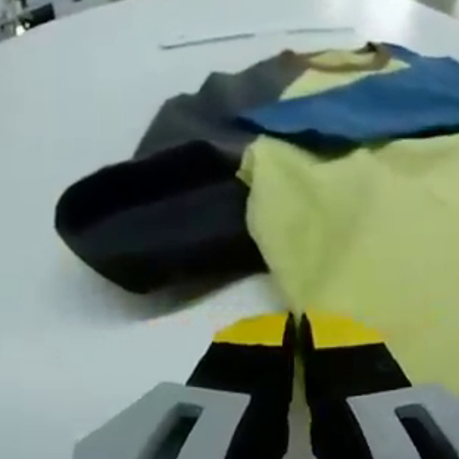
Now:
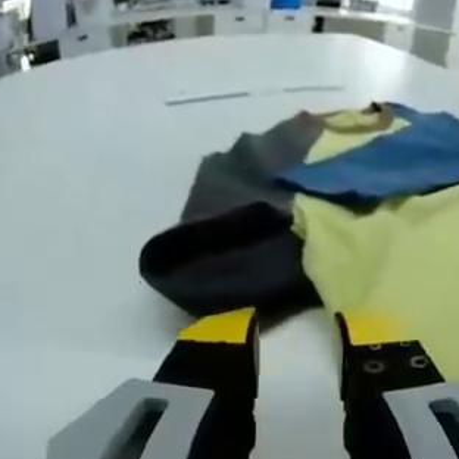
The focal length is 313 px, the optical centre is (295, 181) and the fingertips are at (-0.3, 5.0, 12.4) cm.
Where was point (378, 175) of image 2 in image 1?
[364, 117]
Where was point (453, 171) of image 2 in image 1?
[453, 116]
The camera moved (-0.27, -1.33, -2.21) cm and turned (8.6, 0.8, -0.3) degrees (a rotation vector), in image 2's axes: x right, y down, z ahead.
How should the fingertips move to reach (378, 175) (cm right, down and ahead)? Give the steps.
Same point in image 1: (364, 117)
Lens distortion: too large to triangulate
Depth by eye ≈ 27.2 cm
Right of the camera ≈ 7.4 cm
Down from the camera ≈ -0.5 cm
Offset = (right, down, depth) - fingertips = (7.4, -0.5, 27.2) - (-0.3, 5.0, 12.4) = (7.7, -5.5, 14.8) cm
Between the fingers? no
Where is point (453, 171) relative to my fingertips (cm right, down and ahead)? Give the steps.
Same point in image 1: (453, 116)
Lens distortion: too large to triangulate
Depth by eye ≈ 29.2 cm
Right of the camera ≈ 16.2 cm
Down from the camera ≈ -1.0 cm
Offset = (right, down, depth) - fingertips = (16.2, -1.0, 29.2) - (-0.3, 5.0, 12.4) = (16.5, -6.0, 16.8) cm
Between the fingers? no
